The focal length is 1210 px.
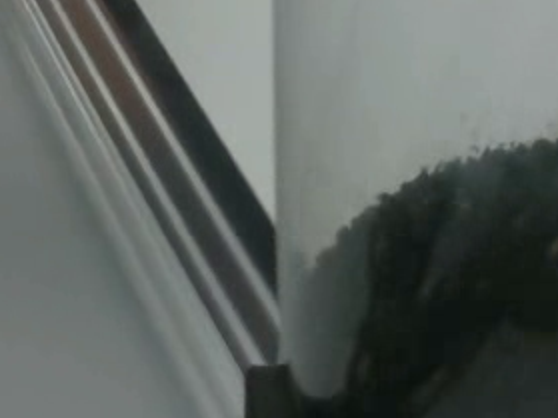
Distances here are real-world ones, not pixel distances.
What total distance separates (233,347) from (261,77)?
0.202 m

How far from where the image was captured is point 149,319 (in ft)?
2.514

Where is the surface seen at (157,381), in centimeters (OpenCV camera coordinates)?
(-7.4, 10.4, 73.2)

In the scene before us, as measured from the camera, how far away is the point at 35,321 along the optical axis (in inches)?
29.15

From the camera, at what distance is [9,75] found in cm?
93.3

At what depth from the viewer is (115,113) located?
86.4 centimetres

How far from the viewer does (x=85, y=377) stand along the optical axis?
71.7 cm

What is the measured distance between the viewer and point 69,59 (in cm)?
92.0

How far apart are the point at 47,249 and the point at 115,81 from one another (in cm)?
16.0

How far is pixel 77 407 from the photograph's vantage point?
699mm

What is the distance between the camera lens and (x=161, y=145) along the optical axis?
2.781ft

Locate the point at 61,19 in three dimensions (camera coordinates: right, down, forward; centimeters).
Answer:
(-17.0, -14.9, 94.3)

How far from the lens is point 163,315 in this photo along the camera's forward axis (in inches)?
29.84

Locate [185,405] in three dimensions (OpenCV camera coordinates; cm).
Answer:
(-5.6, 11.8, 72.4)
